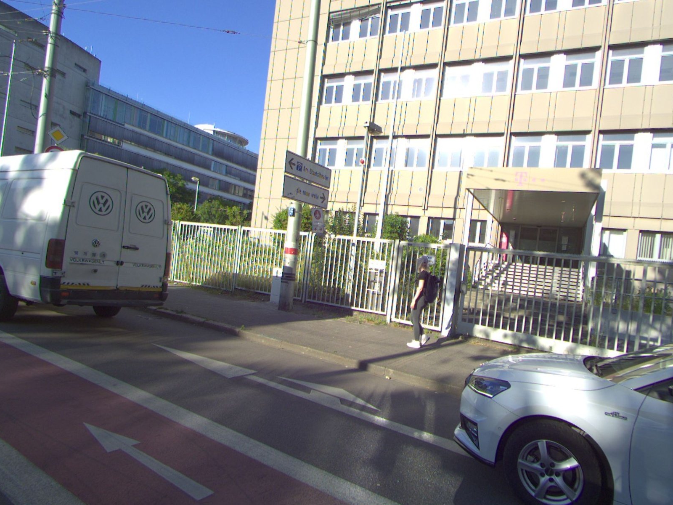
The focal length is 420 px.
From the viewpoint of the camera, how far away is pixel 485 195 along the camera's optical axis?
1730 cm

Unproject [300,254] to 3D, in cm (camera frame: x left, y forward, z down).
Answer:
(97, 1144, 6)

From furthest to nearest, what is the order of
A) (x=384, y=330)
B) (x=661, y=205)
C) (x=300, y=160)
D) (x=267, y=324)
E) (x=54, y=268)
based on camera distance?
(x=661, y=205) → (x=300, y=160) → (x=384, y=330) → (x=267, y=324) → (x=54, y=268)

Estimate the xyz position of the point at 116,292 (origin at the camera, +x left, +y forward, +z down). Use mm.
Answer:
(3293, 6379, 587)

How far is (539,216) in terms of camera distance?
2086cm

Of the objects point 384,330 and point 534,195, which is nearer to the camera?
point 384,330

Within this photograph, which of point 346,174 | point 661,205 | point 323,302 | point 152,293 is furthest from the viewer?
point 346,174

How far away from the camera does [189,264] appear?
1356cm

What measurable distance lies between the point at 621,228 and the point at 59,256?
25.2m

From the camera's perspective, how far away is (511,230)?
24513 mm

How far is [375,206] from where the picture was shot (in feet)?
95.4

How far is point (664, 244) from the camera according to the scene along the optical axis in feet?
70.0

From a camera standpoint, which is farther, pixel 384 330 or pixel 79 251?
pixel 384 330

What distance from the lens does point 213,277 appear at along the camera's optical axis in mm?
13433

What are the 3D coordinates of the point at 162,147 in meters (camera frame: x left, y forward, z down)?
(29.11, 71.88, -17.01)

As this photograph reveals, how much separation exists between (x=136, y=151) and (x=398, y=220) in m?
57.2

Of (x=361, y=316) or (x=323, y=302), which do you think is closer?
(x=361, y=316)

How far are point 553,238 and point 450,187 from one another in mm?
6887

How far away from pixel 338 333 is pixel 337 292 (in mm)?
2648

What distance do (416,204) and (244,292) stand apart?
58.3 ft

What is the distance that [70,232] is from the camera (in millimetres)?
5871

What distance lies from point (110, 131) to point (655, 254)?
68.3 metres

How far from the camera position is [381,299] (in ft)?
33.6
